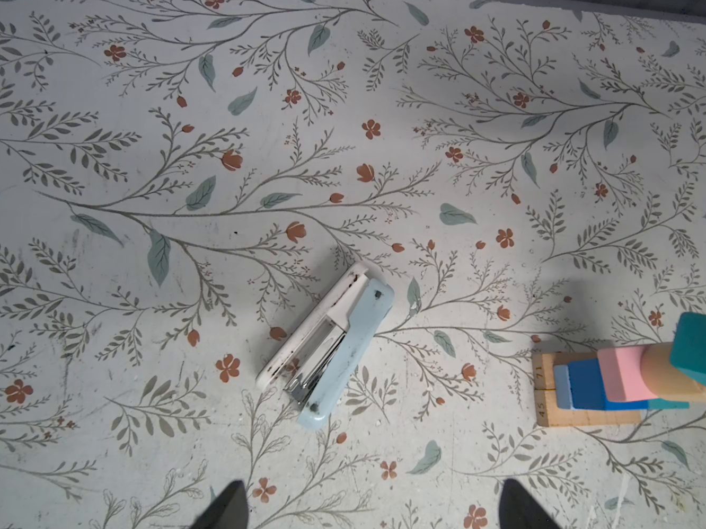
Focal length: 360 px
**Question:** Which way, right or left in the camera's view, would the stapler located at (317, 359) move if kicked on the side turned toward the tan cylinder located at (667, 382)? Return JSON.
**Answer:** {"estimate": "left"}

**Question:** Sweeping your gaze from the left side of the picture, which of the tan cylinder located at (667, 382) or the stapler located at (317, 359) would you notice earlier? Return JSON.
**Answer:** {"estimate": "the stapler"}

